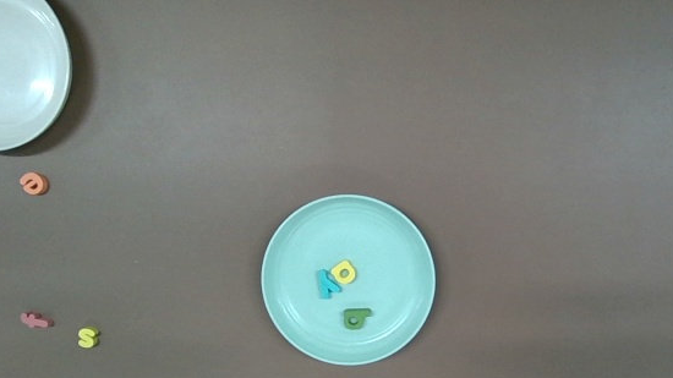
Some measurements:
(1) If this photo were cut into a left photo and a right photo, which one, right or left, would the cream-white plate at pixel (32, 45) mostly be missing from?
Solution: Right.
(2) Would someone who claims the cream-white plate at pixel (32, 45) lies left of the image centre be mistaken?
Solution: No.
